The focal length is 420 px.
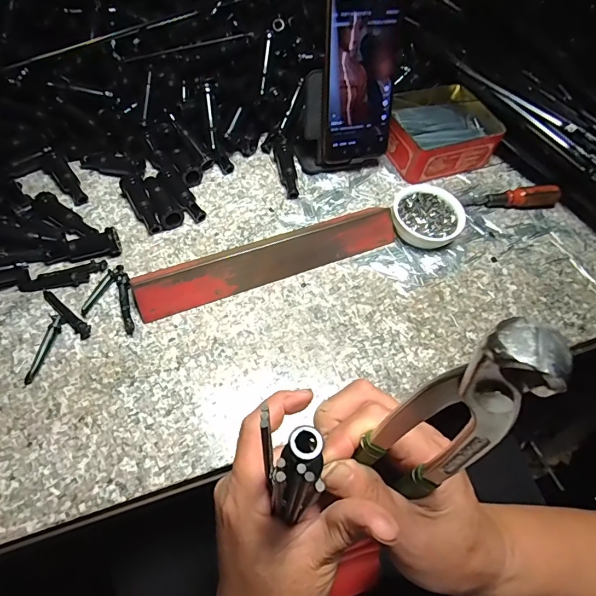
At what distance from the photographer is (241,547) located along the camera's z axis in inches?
8.09

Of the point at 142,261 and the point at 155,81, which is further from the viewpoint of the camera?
the point at 155,81

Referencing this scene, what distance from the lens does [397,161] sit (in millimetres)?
498

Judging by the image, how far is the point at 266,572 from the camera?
0.202 metres

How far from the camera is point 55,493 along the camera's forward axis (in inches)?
11.43

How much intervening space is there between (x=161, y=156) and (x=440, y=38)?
1.215 ft

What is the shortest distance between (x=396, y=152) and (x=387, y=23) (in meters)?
0.135

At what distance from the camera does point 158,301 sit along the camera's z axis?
361 mm

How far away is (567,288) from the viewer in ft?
1.444

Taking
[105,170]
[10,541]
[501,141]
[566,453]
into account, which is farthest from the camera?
[566,453]

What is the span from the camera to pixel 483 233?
0.465 metres

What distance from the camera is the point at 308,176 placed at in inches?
18.89

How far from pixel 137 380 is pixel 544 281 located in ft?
1.329

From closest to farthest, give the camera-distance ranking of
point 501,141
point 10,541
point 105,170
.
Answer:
point 10,541, point 105,170, point 501,141

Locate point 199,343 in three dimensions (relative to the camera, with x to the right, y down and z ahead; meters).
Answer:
(-0.085, 0.039, 0.360)

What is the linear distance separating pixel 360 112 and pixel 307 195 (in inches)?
4.09

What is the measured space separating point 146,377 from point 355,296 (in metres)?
0.200

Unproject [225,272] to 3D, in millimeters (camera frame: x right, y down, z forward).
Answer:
(-66, -23, 377)

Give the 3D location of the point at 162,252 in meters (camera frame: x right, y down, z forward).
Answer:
(-0.132, -0.044, 0.403)

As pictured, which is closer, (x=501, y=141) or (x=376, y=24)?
(x=376, y=24)

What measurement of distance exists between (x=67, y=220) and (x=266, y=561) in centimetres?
34.4

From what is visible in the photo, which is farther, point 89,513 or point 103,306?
point 103,306

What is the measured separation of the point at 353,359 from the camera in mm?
368
